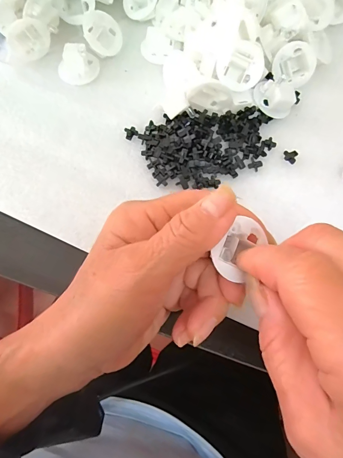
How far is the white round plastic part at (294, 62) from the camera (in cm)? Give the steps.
Edges: (296, 40), (296, 89)
Physical size ≈ 3.8 cm
Size in pixels = 89 - 40 = 49 px
Focal length ≈ 320 px
Distance from the camera = focal length · physical size / size in pixels = 320 · 3.8 / 49 = 24.8 cm
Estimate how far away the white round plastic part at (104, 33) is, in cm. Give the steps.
Edges: (102, 11), (102, 57)
Physical size ≈ 3.7 cm
Size in pixels = 57 - 11 = 46 px
Distance from the camera = focal length · physical size / size in pixels = 320 · 3.7 / 46 = 25.7 cm
